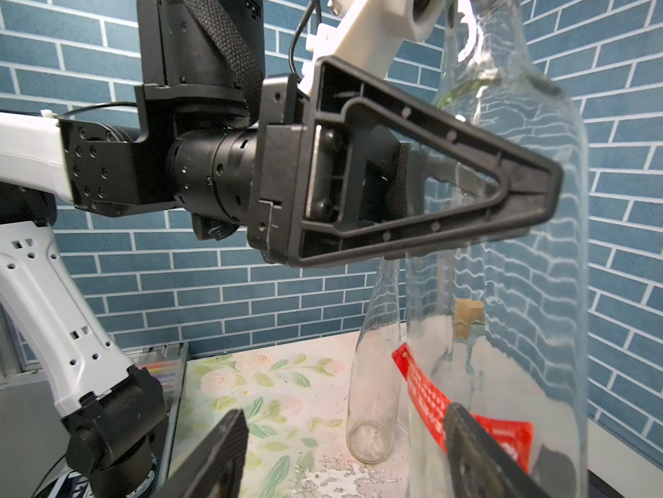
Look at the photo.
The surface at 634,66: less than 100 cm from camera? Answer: yes
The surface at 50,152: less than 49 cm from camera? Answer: yes
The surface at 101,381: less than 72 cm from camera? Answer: yes
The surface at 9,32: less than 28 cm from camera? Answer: no
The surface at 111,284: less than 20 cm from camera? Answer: no
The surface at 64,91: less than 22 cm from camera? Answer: no
